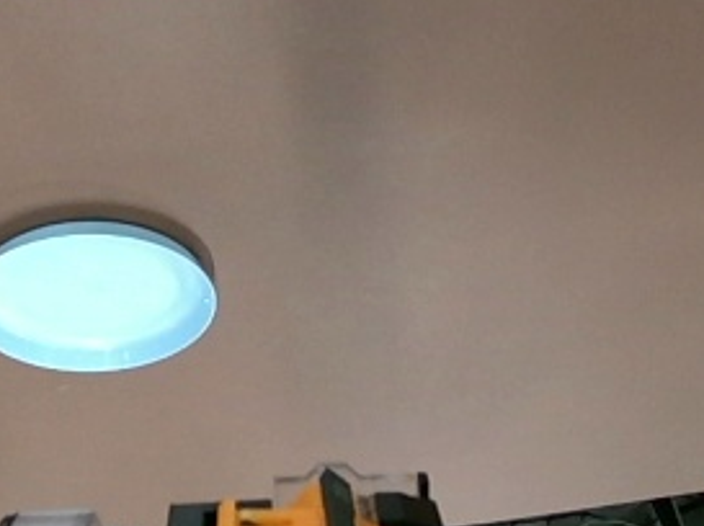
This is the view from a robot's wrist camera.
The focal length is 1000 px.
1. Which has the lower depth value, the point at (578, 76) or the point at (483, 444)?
the point at (578, 76)
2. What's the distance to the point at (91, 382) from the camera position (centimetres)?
85 cm
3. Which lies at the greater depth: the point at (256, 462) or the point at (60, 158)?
the point at (256, 462)
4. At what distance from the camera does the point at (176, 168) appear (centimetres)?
65 cm
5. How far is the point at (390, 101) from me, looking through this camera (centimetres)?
63 cm
